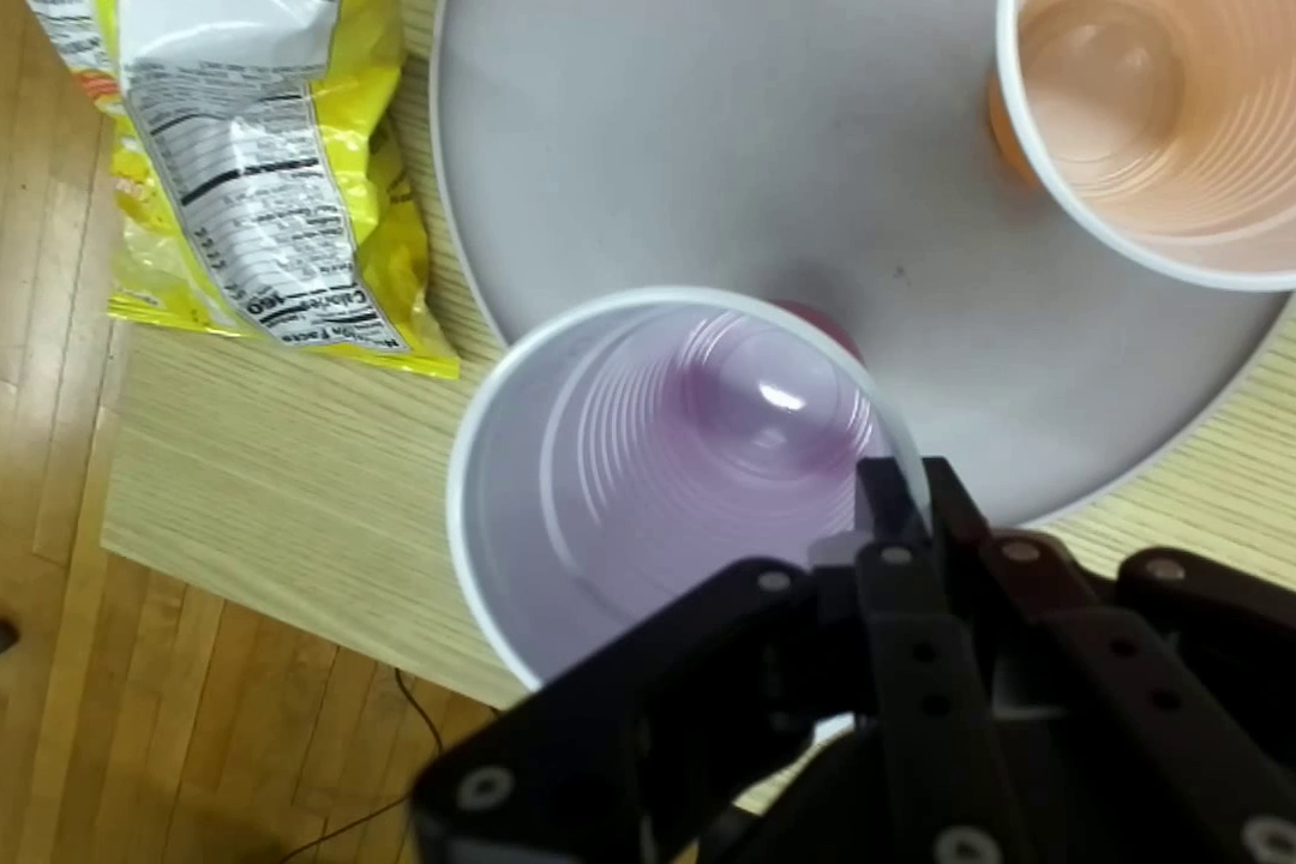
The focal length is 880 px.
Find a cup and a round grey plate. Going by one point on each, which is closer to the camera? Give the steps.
Cup: pixel (1265, 136), depth ≈ 21.8 cm
Round grey plate: pixel (732, 145), depth ≈ 27.5 cm
Compare the depths: 21.8 < 27.5
Answer: cup
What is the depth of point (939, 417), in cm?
28.5
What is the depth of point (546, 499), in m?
0.191
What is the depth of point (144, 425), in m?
0.336
